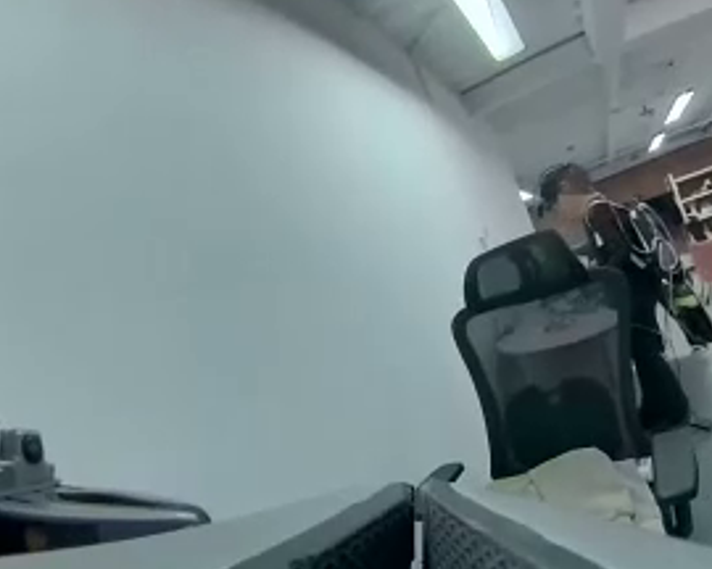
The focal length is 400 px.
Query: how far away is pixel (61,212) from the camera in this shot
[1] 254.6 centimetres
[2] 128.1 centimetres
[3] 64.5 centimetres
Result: 3
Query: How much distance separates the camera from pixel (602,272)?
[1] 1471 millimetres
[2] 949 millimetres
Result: 2
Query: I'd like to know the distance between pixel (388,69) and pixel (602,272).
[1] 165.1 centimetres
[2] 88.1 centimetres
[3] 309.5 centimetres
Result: 1
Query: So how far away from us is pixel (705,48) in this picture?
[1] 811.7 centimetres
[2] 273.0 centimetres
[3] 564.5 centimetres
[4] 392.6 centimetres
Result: 2
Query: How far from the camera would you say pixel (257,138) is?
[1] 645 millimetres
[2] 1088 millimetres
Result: 2
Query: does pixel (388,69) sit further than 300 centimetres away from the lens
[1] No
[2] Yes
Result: 1
